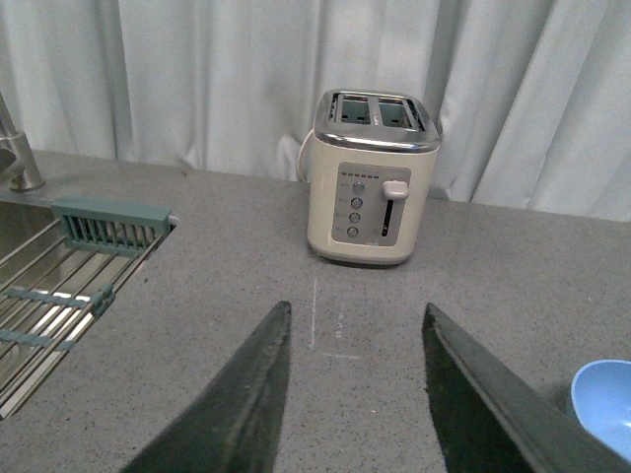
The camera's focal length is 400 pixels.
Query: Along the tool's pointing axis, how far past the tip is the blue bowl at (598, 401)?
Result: About 15.9 centimetres
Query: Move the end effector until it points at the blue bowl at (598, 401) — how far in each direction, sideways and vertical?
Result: Right: 25.2 centimetres, down: 24.1 centimetres
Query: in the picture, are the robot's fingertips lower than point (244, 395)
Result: No
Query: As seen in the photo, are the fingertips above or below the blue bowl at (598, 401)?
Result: Above
